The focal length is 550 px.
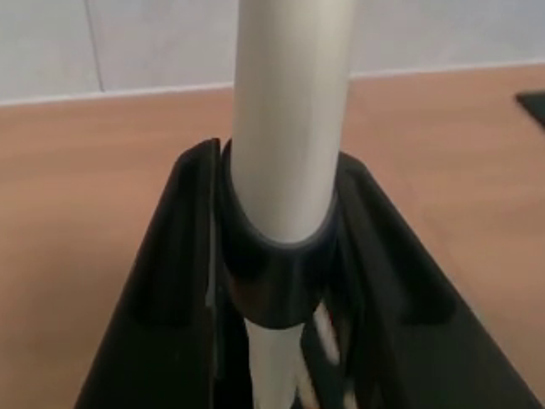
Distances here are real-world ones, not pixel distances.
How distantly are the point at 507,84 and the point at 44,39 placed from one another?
53.2 cm

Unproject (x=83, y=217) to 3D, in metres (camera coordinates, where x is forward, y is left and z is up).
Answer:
(0.499, 0.176, -0.012)

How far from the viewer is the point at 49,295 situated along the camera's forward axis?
0.437 m

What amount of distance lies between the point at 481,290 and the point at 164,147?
1.101 feet

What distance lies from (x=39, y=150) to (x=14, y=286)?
173mm

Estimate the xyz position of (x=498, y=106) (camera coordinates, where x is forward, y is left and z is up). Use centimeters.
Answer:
(64.3, -25.6, 11.2)

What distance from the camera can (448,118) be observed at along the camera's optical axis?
629 millimetres

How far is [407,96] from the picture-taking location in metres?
0.647

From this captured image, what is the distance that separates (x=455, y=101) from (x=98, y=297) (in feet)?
1.474

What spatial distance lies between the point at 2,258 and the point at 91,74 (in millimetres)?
250

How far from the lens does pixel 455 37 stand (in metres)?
0.682

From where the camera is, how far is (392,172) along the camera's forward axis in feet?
1.861

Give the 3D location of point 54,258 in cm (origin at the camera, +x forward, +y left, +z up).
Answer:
(46.3, 18.9, -4.6)

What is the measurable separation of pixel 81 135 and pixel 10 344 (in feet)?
0.825

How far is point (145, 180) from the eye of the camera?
540 millimetres

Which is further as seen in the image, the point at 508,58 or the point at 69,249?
the point at 508,58

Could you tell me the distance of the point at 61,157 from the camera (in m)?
0.552

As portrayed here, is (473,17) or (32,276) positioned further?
(473,17)

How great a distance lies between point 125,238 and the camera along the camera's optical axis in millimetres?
486

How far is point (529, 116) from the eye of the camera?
63.3 centimetres
